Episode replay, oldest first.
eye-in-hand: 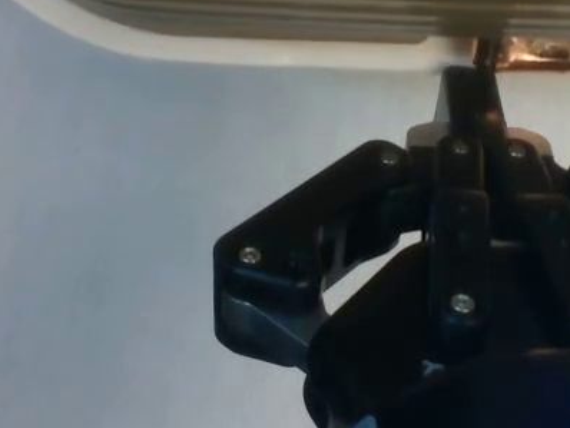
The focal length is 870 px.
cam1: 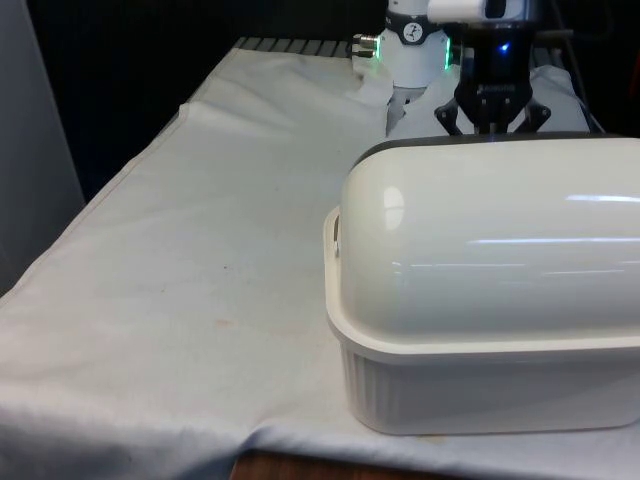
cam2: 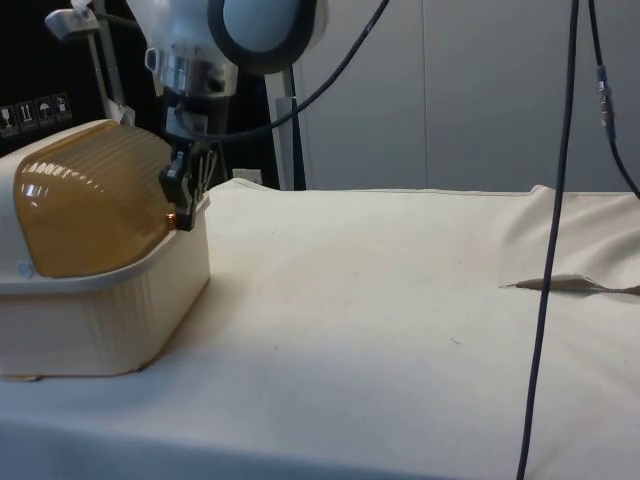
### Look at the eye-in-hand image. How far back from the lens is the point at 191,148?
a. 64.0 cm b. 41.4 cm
b

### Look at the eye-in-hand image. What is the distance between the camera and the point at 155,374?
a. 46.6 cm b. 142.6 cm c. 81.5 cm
a

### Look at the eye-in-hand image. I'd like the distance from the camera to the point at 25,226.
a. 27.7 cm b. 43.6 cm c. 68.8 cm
b

